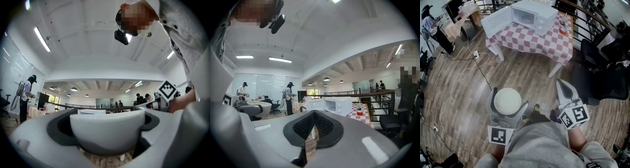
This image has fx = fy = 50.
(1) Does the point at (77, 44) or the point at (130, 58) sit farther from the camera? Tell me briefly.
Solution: The point at (130, 58) is further away.
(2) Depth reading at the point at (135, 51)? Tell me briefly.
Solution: Somewhere near 2.23 metres.
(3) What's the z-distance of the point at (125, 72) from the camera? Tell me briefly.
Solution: About 2.15 metres.
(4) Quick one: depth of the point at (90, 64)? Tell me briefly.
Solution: The camera is 2.26 metres from the point at (90, 64).
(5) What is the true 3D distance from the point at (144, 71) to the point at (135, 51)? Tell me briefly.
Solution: Somewhere around 1.19 metres.
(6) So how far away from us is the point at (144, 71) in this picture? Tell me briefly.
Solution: It's roughly 2.28 metres from the lens.
